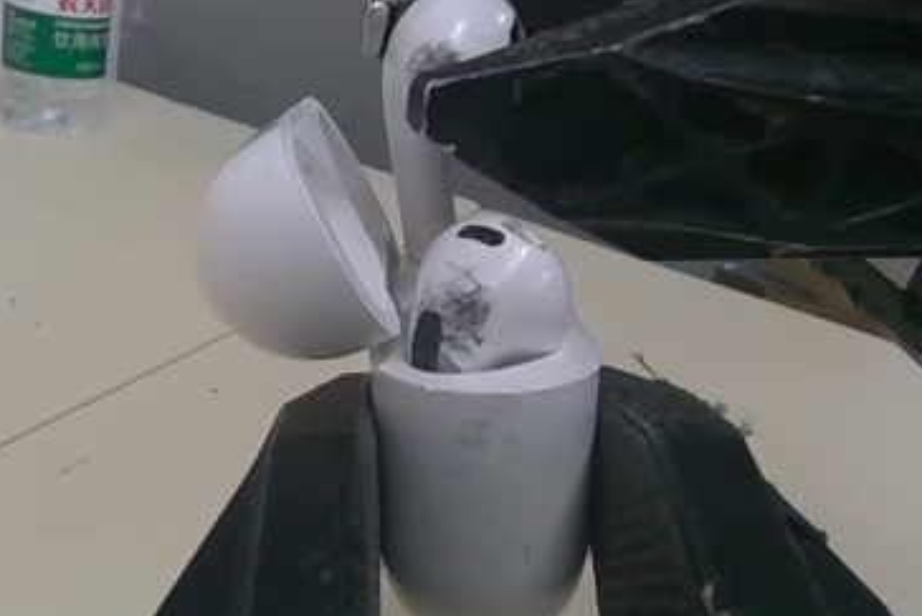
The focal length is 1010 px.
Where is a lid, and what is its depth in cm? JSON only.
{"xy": [295, 239], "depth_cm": 8.1}
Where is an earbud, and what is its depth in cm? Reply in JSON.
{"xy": [492, 308], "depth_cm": 8.0}
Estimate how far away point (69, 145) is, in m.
0.614
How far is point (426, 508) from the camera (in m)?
0.084
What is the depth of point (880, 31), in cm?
9.3
